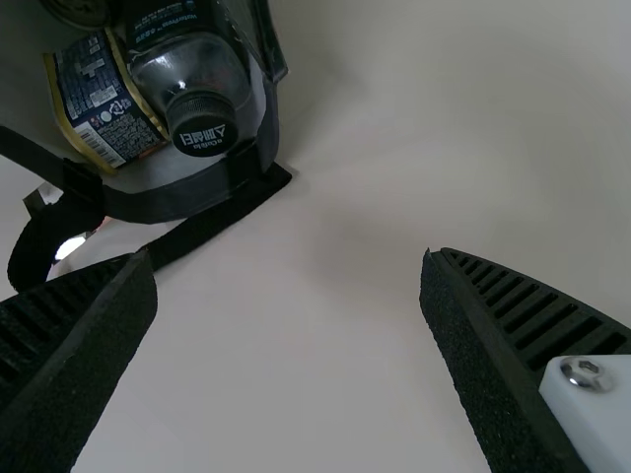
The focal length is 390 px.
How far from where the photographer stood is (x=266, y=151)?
23.4 centimetres

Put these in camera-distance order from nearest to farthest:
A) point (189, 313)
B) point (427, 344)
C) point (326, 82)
point (427, 344) < point (189, 313) < point (326, 82)

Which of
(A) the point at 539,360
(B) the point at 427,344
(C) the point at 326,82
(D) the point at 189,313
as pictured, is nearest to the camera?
(A) the point at 539,360

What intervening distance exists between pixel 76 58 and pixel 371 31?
0.197m

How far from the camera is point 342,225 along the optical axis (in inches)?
9.02

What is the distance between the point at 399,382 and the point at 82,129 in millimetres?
228

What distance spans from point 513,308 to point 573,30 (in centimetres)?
24.1

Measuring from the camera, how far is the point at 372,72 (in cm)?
26.0

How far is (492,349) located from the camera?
7.3cm

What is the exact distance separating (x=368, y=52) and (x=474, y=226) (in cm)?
14.2

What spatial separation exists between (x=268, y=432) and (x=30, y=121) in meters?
0.218

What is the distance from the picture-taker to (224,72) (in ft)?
0.736

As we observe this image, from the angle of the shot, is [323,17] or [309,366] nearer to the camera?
[309,366]

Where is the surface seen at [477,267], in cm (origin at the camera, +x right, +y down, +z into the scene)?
(4.3, 0.8, 10.2)

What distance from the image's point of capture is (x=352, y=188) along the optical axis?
9.27 inches

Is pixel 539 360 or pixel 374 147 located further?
pixel 374 147

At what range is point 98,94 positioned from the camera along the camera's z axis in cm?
22.6

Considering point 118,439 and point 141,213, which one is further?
point 141,213

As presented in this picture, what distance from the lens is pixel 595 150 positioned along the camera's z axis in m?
0.211

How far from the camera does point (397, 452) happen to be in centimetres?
18.5

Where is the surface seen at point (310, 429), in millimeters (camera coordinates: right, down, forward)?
(-3, 99, 197)

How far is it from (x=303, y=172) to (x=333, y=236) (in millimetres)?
48

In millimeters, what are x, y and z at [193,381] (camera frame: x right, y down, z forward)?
(-69, 82, 218)
